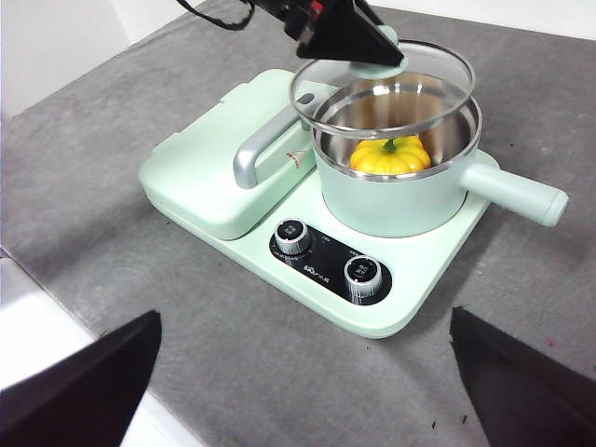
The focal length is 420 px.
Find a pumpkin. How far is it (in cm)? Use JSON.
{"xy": [390, 155], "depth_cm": 41.4}
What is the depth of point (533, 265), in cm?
43.2
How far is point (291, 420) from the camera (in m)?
0.37
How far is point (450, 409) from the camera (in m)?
0.36
